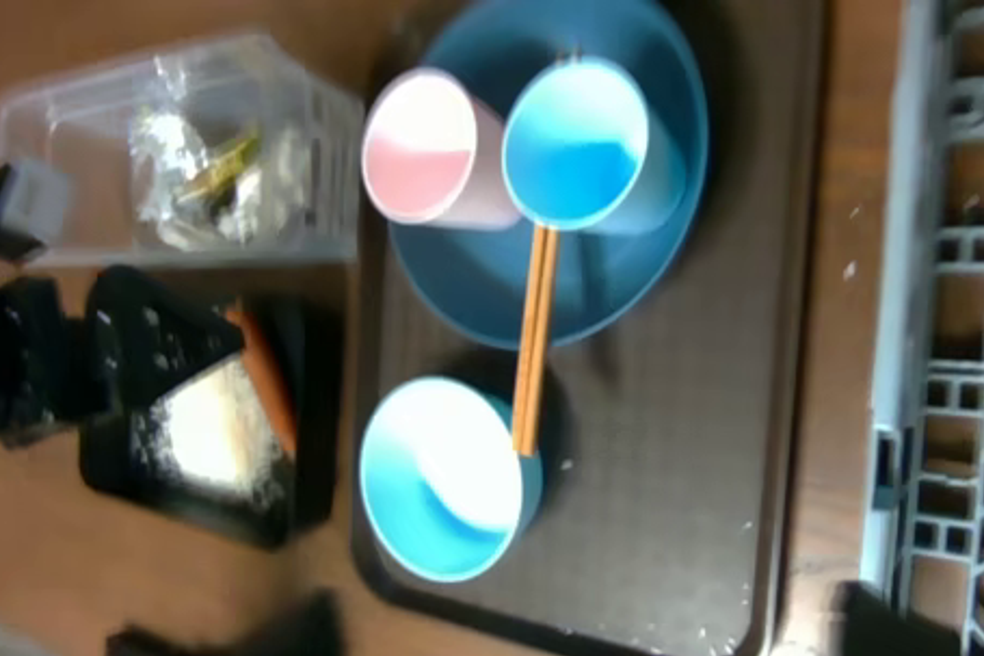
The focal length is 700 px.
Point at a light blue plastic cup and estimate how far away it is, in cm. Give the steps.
Location: (593, 161)
Endpoints: (504, 145), (673, 145)
Span in pixels = 673 - 504 = 169 px
True span ~ 8.1 cm
Distance = focal length * true span / span in pixels = 700 * 8.1 / 169 = 33.6 cm
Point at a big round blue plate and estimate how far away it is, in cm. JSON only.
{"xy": [507, 40], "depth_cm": 40.1}
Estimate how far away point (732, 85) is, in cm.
37.6
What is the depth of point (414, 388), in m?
0.418
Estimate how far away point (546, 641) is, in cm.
43.7
